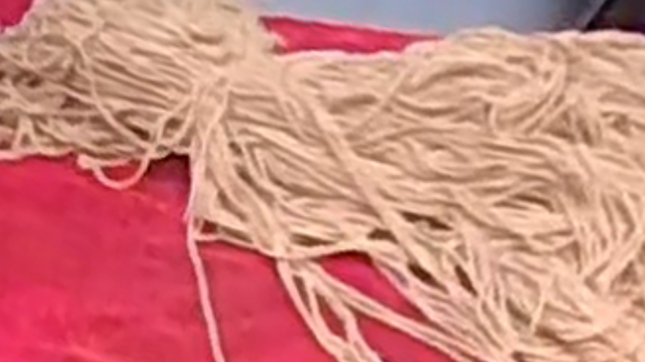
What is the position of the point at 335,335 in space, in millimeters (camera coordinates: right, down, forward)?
(4, 53, 487)

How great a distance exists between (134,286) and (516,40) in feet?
0.56

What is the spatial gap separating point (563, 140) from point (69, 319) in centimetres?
18.8

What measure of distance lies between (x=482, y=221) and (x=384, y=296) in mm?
44

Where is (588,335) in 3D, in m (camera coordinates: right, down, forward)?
(0.084, 0.049, 0.453)

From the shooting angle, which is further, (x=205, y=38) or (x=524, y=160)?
(x=205, y=38)

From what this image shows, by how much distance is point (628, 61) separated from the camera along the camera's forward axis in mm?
555

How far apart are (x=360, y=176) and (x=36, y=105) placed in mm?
166

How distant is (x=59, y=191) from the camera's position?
58.9cm

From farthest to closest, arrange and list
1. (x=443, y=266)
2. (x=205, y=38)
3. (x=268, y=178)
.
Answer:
1. (x=205, y=38)
2. (x=268, y=178)
3. (x=443, y=266)

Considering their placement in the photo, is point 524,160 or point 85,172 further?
point 85,172

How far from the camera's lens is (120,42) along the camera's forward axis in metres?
0.60

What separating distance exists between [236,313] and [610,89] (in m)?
0.16

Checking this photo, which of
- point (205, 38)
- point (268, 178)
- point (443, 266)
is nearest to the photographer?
point (443, 266)

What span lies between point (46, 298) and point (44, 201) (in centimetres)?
7.2

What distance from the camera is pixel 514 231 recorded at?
0.50 m

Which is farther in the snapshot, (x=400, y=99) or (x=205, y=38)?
(x=205, y=38)

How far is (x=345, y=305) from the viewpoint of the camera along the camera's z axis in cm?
49.7

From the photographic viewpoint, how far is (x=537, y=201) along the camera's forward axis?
1.664 ft

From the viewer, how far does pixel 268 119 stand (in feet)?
1.85

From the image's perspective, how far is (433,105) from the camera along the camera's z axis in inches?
21.19

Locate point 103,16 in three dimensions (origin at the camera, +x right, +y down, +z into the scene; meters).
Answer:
(-0.094, -0.071, 0.613)

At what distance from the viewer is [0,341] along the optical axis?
502 millimetres
